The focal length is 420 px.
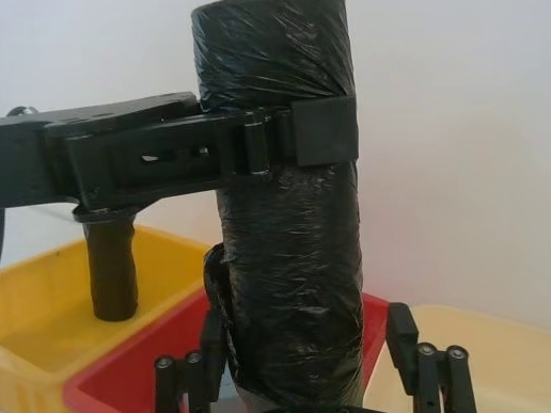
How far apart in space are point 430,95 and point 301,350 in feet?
1.128

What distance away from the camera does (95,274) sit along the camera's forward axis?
1.451 ft

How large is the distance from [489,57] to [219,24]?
0.335 m

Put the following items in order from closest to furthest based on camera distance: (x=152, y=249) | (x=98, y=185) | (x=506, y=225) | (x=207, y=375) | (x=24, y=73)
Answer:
(x=98, y=185) < (x=207, y=375) < (x=506, y=225) < (x=152, y=249) < (x=24, y=73)

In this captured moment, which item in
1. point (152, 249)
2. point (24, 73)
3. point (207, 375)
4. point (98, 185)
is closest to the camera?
point (98, 185)

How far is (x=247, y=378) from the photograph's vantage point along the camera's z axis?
15.9cm

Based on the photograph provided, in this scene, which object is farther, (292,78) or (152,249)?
(152,249)

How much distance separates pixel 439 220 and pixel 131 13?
1.507 feet

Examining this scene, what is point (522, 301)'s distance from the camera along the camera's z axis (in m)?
0.421

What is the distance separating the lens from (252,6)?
0.121 metres

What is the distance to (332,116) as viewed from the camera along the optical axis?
124 mm

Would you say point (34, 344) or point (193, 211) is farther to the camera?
point (193, 211)

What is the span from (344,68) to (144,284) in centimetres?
47.7

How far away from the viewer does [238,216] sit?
0.446 feet

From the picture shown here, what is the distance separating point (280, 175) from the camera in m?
0.128

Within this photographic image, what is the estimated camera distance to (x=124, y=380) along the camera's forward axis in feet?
1.051

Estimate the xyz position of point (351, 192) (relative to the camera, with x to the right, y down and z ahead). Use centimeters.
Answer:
(2.5, -0.5, 13.9)

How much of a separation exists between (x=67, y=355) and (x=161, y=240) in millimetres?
172

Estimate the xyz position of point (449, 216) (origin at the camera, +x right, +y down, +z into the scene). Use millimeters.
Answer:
(182, 10, 434)

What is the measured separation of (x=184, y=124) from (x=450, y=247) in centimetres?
39.3

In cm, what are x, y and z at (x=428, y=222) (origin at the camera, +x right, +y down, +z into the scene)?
(16.5, 1.7, 44.6)

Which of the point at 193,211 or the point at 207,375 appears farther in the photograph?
the point at 193,211

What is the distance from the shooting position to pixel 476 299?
0.443 m
